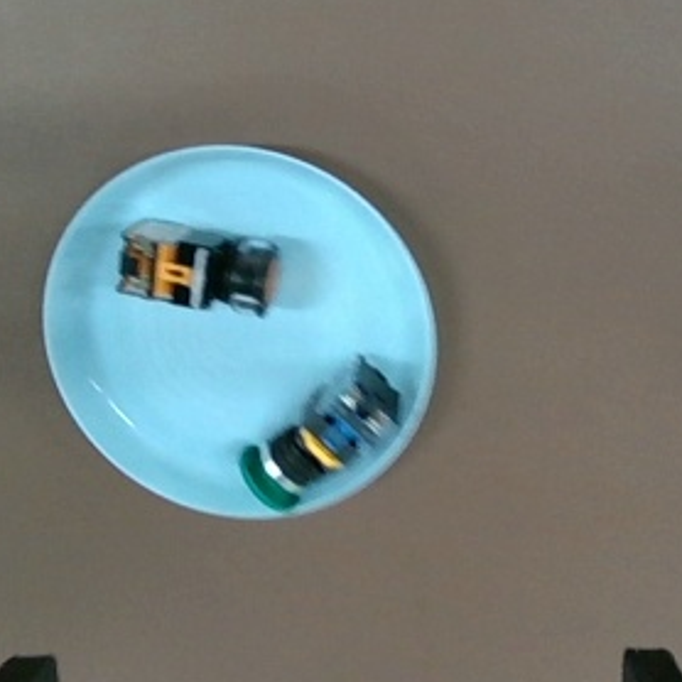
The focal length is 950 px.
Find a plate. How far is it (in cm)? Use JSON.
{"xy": [168, 386], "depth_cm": 47.1}
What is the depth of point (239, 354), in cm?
46.3
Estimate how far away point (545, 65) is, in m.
0.42
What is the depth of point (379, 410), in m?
0.44
